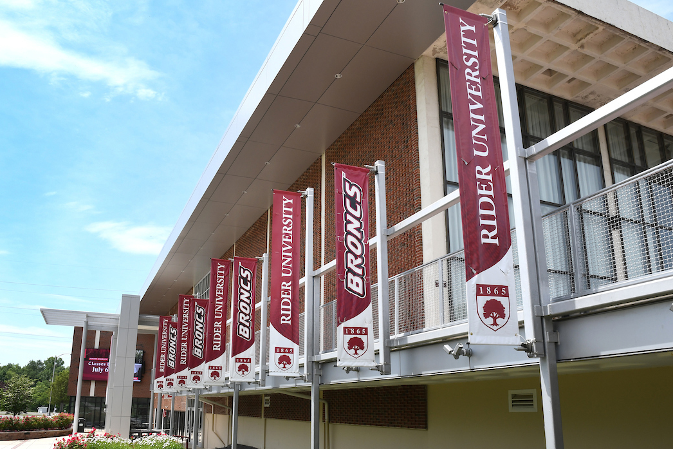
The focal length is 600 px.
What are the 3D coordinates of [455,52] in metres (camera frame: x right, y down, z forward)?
(1.41, -2.04, 7.07)

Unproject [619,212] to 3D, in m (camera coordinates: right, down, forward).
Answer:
(2.78, -0.11, 5.84)

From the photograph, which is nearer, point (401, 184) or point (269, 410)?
point (401, 184)

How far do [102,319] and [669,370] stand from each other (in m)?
32.4

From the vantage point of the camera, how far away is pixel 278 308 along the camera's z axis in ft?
41.1

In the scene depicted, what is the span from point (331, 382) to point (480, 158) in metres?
6.35

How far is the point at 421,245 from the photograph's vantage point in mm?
13181

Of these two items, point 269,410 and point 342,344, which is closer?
point 342,344

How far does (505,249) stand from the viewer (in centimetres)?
637

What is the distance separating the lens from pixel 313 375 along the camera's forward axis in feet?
38.2

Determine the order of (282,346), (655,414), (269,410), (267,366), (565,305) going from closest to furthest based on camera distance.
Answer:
(565,305)
(655,414)
(282,346)
(267,366)
(269,410)

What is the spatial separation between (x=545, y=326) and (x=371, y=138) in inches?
429

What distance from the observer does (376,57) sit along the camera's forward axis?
563 inches

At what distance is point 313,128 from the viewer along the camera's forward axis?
58.8 feet

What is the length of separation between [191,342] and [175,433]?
2449cm

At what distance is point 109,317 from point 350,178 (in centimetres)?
2828

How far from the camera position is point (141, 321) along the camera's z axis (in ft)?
118

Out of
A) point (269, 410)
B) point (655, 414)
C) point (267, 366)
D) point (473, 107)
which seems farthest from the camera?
point (269, 410)

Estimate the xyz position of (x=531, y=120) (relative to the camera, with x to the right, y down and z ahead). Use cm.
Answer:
(511, -274, 1560)

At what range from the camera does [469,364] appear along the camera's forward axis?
746 centimetres

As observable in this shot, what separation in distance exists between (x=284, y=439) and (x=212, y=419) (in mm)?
10676

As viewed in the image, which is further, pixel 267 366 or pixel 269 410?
pixel 269 410

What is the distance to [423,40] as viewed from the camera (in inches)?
537
